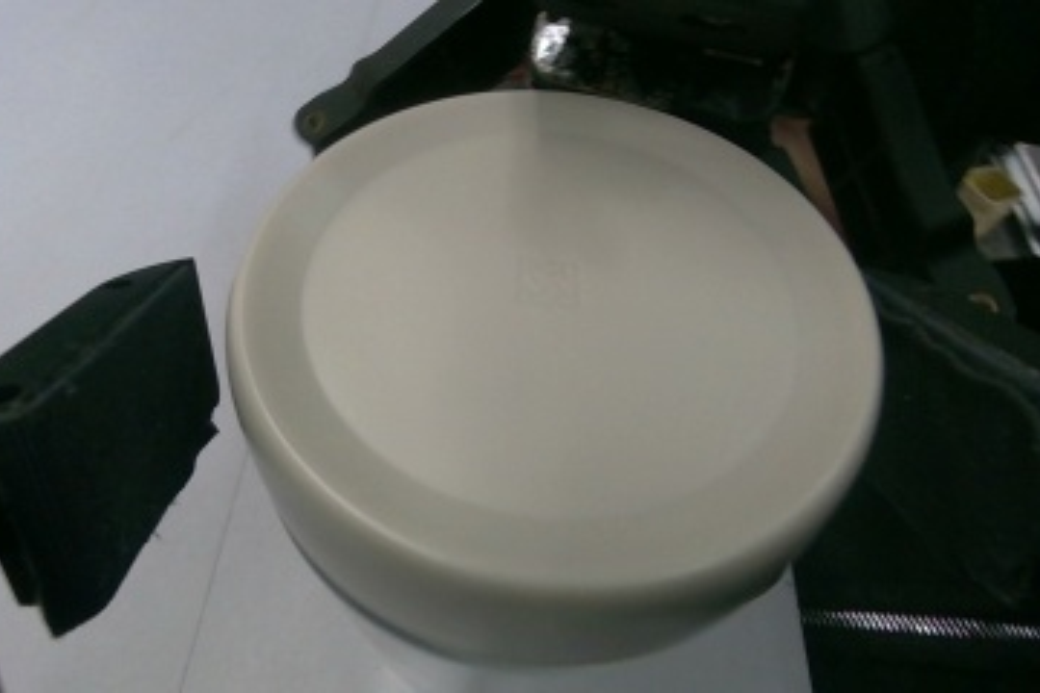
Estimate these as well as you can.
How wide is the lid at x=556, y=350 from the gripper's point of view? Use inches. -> That'd be about 3.0 inches.
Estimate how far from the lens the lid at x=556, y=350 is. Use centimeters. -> Around 7.4 centimeters.
